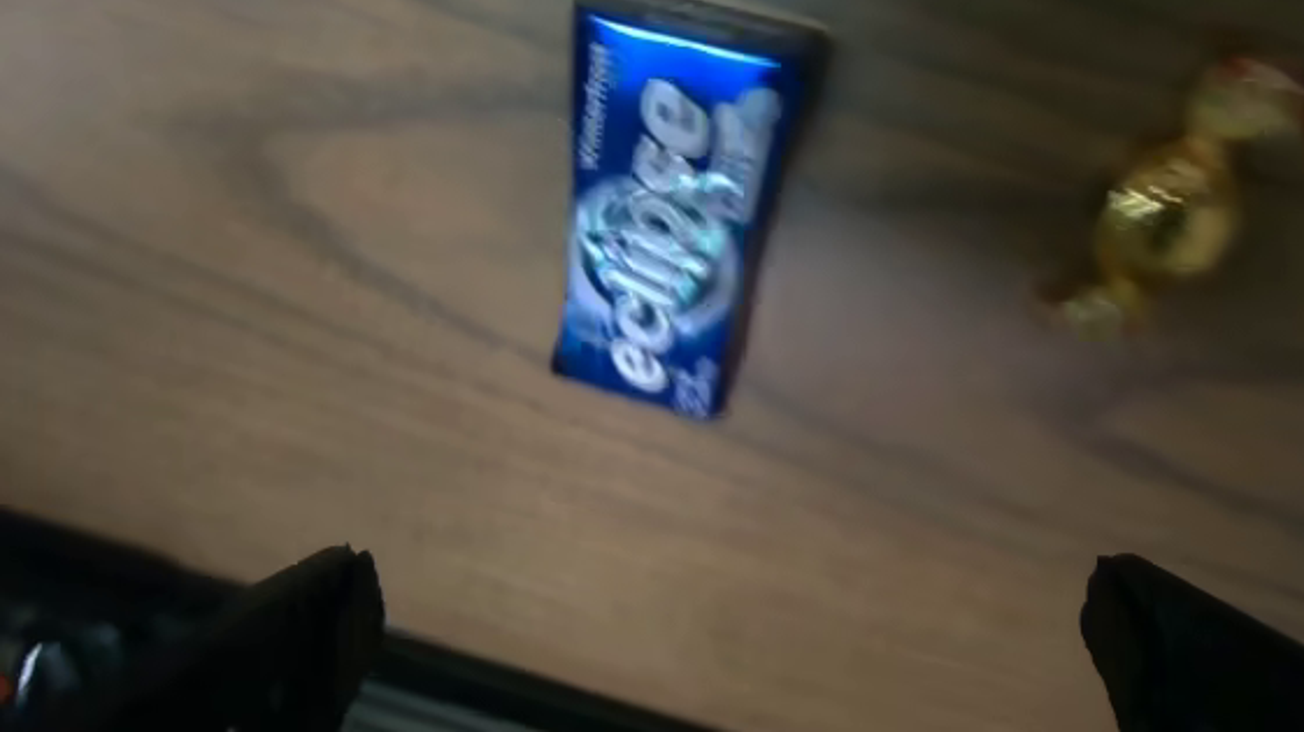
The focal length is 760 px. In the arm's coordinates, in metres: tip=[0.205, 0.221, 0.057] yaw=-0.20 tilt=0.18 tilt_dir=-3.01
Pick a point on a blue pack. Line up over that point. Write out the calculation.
Blue pack: pixel (693, 68)
Going straight down, the gripper lands at: (805, 290)
Error right in the image ~ -0.018 m
Error up in the image ~ 0.049 m
Image right, in the arm's axes = (cos(yaw), sin(yaw)) = (cos(-0.20), sin(-0.20)) = (0.980, -0.199)
Image up, in the arm's axes = (-sin(yaw), cos(yaw)) = (0.199, 0.980)
Move = error right * image right + error up * image up = -0.018 * (0.980, -0.199) + 0.049 * (0.199, 0.980) = (-0.008, 0.052) m
New position = tip + move = (0.205, 0.221) + (-0.008, 0.052) = (0.197, 0.273) m
Length of the move = sqrt((-0.008)**2 + 0.052**2) = 0.053 m
Lined up already (within 0.02 m)? 0.053 >= 0.02, so no
